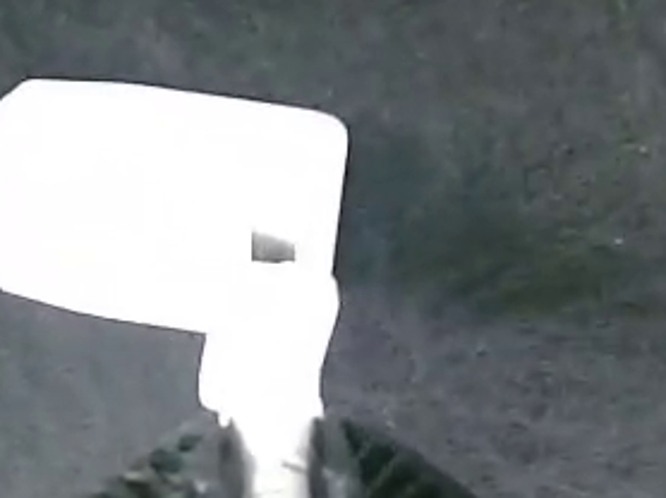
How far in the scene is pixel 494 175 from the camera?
0.153 meters

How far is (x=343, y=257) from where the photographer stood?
166mm

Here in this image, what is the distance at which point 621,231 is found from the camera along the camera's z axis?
15.4cm

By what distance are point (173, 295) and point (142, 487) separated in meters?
0.041

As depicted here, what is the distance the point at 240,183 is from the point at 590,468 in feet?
0.266

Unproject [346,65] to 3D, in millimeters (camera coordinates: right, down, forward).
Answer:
(2, -25, 148)

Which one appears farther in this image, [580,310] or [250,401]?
[580,310]

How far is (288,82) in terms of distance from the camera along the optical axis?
0.495 feet

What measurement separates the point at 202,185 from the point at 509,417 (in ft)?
0.223

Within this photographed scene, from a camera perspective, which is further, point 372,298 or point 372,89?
point 372,298

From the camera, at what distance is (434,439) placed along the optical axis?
0.606 feet

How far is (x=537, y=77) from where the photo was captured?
0.143 metres

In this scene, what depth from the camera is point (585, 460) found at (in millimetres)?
181

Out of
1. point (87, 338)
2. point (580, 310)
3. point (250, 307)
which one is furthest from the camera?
point (87, 338)

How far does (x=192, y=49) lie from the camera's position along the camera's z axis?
15.1 cm

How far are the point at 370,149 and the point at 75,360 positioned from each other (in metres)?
0.071

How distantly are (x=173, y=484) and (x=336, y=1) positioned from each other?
66 millimetres

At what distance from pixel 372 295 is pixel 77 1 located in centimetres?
6.1

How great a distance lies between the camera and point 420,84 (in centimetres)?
14.7

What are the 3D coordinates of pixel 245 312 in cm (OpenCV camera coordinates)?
(-1.1, 0.8, 13.3)

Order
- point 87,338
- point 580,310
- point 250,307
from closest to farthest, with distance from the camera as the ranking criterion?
point 250,307, point 580,310, point 87,338

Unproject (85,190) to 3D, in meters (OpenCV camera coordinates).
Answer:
(-0.034, -0.008, 0.148)

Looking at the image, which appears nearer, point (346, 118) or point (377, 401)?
point (346, 118)
